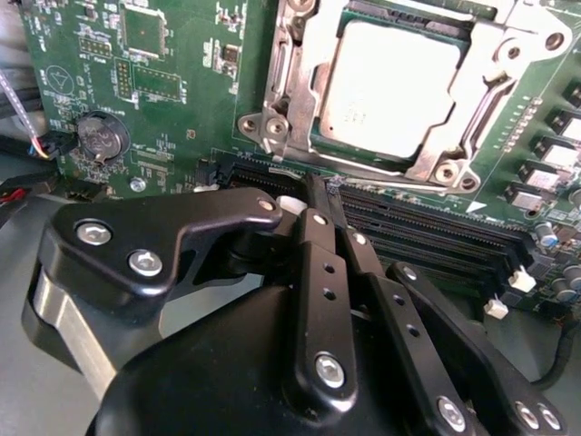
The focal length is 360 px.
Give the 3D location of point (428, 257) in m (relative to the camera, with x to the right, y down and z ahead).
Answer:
(0.067, 0.020, 0.174)

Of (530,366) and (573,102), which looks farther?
(530,366)

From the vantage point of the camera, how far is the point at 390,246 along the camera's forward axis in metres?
0.174

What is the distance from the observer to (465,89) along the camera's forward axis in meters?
0.121

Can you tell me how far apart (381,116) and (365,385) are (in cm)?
9.3

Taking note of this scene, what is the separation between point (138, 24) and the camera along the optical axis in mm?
134

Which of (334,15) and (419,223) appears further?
(419,223)

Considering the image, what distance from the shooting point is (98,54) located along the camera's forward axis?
14.4 cm

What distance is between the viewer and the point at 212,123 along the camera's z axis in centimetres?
15.3

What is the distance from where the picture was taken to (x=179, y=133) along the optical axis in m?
0.159

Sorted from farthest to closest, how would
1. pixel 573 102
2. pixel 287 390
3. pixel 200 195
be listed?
pixel 573 102
pixel 200 195
pixel 287 390

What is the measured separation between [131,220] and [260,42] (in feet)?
0.279

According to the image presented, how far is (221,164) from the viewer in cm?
15.5

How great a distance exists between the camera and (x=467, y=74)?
118mm

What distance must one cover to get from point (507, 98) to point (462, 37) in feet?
0.088

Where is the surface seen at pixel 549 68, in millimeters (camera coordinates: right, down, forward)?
(87, -49, 119)

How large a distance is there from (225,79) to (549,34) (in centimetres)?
11.1
